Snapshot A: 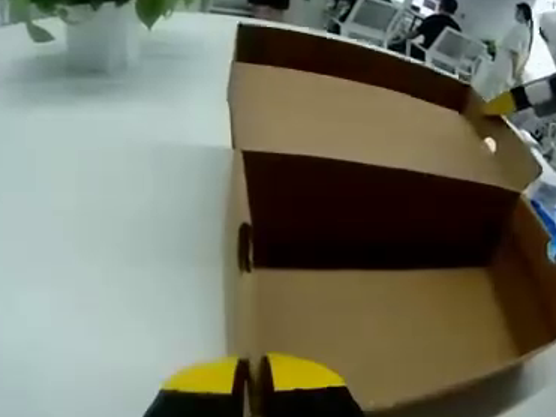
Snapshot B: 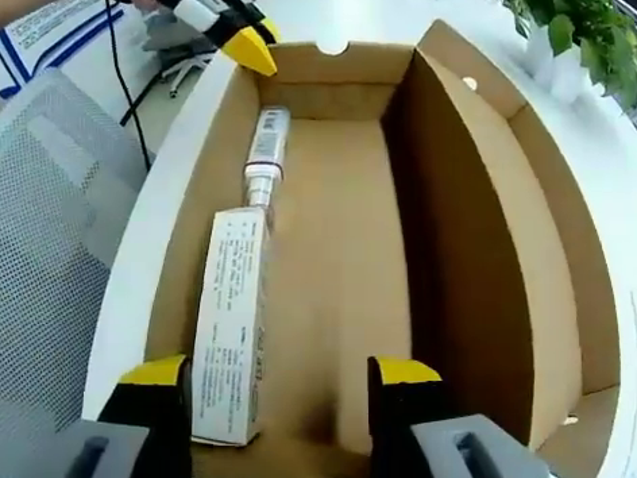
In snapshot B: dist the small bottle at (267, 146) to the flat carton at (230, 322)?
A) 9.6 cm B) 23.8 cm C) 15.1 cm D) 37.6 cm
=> C)
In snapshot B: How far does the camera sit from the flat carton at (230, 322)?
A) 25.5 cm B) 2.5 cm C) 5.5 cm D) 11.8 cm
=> D)
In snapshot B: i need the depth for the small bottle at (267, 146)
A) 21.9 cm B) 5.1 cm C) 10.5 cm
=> A)
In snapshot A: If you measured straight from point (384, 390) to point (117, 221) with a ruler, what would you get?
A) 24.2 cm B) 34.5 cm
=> A)
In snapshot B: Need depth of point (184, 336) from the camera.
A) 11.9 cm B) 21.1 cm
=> A)
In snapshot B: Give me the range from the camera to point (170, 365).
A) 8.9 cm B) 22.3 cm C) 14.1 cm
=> A)
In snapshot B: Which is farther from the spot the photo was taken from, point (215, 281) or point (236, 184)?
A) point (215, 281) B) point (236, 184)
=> B)
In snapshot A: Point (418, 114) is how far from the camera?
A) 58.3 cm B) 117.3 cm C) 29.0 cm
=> C)
